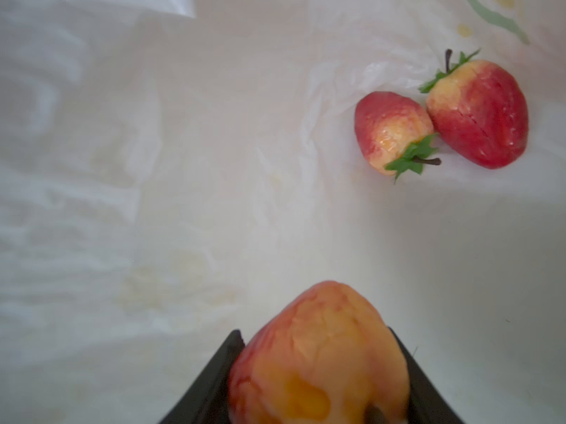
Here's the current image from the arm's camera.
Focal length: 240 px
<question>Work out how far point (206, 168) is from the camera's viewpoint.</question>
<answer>About 11.3 inches.</answer>
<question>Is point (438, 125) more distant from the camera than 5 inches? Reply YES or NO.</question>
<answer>YES</answer>
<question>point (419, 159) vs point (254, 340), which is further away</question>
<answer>The farther one is point (419, 159).</answer>
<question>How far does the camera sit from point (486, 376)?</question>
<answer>5.4 inches from the camera.</answer>
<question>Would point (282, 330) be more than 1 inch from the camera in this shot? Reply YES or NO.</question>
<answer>YES</answer>
